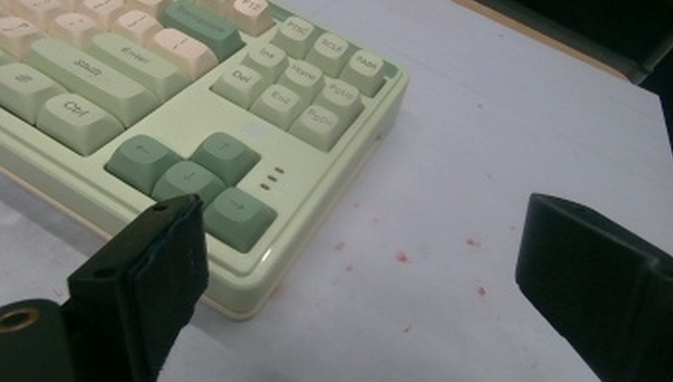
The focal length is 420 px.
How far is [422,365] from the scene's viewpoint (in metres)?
0.148

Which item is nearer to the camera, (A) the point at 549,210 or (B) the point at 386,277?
(A) the point at 549,210

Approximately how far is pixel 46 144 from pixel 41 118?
0.010 meters

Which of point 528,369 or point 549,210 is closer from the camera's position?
point 549,210

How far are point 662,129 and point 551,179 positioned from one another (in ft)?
0.583

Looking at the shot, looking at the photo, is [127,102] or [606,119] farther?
[606,119]

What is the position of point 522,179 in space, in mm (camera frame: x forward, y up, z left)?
(244, 7, -108)

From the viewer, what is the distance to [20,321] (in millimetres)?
61

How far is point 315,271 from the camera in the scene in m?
0.161

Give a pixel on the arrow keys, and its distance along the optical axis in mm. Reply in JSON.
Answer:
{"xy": [196, 181], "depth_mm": 136}

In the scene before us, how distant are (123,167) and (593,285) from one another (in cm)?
13.4

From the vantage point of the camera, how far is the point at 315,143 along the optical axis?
0.555 feet

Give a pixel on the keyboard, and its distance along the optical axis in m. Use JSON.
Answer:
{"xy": [162, 81], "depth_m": 0.163}

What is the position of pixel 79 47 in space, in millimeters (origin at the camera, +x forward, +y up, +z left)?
(168, 58, 104)

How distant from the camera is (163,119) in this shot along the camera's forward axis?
0.519 feet

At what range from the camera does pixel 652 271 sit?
6.6 cm

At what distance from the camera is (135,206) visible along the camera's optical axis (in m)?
0.132

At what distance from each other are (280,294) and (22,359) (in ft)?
0.334

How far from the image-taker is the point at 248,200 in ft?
0.450
